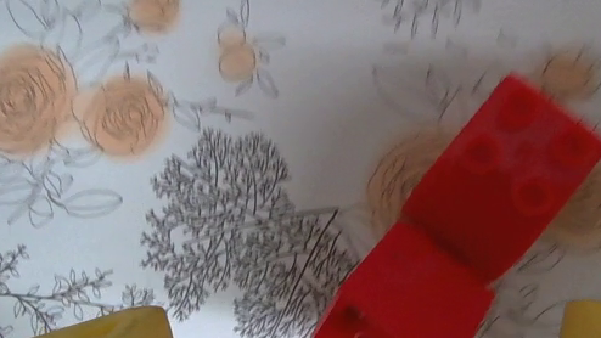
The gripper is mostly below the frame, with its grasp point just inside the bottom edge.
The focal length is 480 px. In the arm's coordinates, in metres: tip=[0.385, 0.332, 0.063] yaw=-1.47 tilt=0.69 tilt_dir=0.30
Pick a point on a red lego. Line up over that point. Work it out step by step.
Red lego: pixel (404, 316)
Spot straight below the gripper: (379, 314)
Gap right in the image: about 0.006 m
Gap up in the image: about -0.001 m
Image right, in the arm's axes = (cos(yaw), sin(yaw)) = (cos(-1.47), sin(-1.47)) = (0.101, -0.995)
Image up, in the arm's axes = (-sin(yaw), cos(yaw)) = (0.995, 0.101)
Move = gap right * image right + gap up * image up = 0.006 * (0.101, -0.995) + (-0.001) * (0.995, 0.101) = (0.000, -0.006) m
Target = tip + move = (0.385, 0.332) + (0.000, -0.006) = (0.385, 0.326) m
Length of the move = sqrt(0.000^2 + (-0.006)^2) = 0.006 m
Lined up before moving (within 0.02 m)? 0.006 < 0.02, so yes
